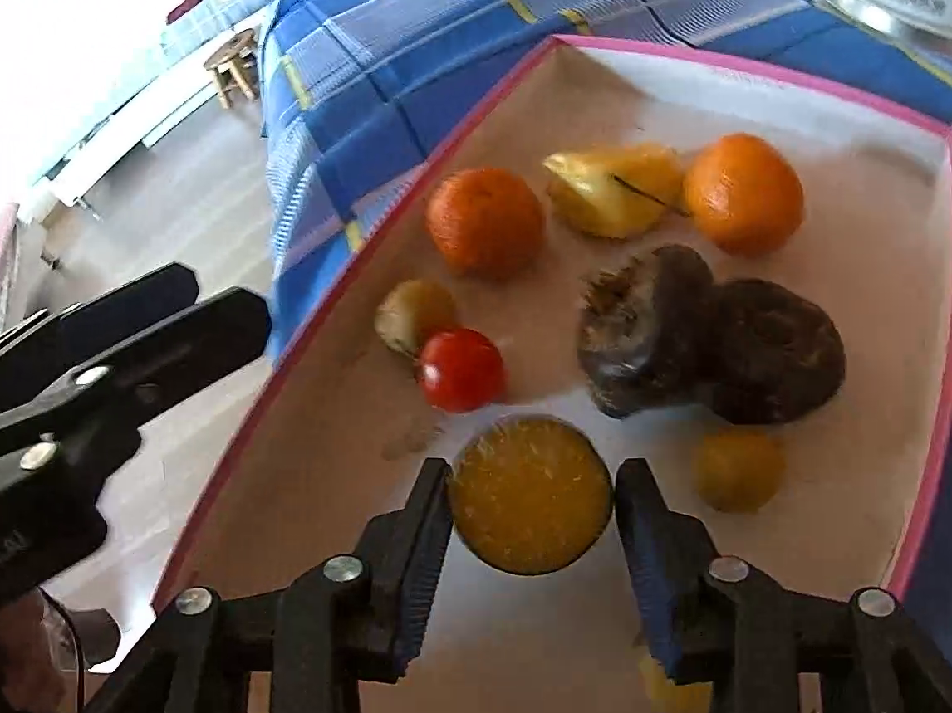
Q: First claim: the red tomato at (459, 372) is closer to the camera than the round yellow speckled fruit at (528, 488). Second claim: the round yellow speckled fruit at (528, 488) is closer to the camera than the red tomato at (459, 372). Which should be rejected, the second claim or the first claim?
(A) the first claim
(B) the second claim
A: A
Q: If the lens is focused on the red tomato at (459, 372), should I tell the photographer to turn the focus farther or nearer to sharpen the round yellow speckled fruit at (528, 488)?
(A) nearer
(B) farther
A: A
